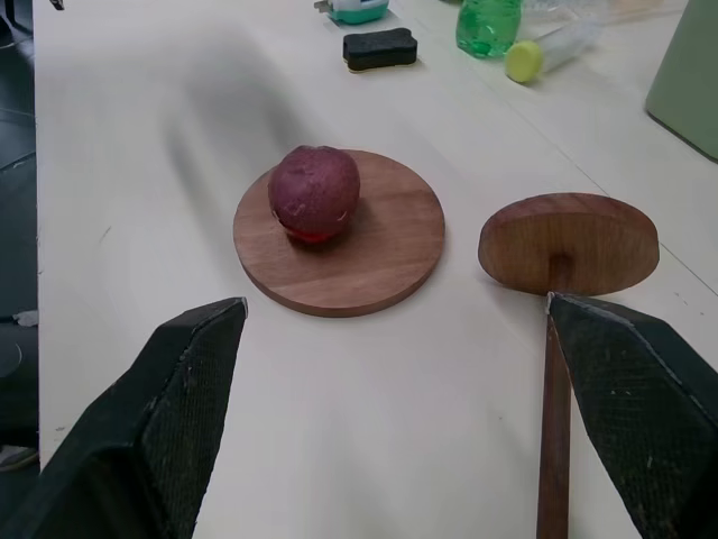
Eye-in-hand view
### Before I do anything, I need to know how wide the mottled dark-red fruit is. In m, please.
Just about 0.053 meters.

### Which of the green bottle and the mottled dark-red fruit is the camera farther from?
Probably the green bottle.

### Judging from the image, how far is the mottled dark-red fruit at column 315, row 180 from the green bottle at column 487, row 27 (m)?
approx 0.301 meters

